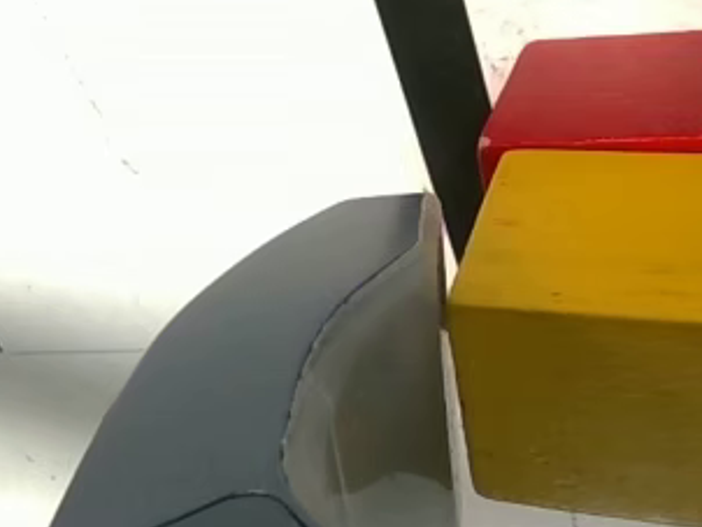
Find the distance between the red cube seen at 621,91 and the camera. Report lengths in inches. 6.0 in
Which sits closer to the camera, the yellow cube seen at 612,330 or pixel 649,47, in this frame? the yellow cube seen at 612,330
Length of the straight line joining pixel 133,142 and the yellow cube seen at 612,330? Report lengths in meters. 0.149 m
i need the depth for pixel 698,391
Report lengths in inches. 4.2 in
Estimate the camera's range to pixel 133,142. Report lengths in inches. 8.9 in
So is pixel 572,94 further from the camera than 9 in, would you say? no
